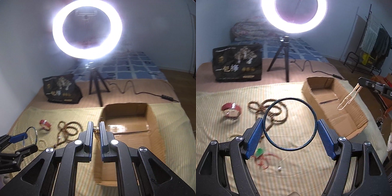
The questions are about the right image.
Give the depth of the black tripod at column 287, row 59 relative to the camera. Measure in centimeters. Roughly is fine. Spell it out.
Thirty-eight centimetres.
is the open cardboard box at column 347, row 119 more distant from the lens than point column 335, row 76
No.
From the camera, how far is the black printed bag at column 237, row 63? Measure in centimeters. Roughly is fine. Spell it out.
Thirty-two centimetres.
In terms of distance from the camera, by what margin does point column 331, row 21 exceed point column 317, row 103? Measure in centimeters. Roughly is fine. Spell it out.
Ninety-seven centimetres.
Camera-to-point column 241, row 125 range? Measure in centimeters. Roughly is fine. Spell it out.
Twenty-four centimetres.
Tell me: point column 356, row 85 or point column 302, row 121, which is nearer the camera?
Point column 302, row 121.
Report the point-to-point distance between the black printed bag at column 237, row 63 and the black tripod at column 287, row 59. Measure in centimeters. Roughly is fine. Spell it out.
Twenty-one centimetres.
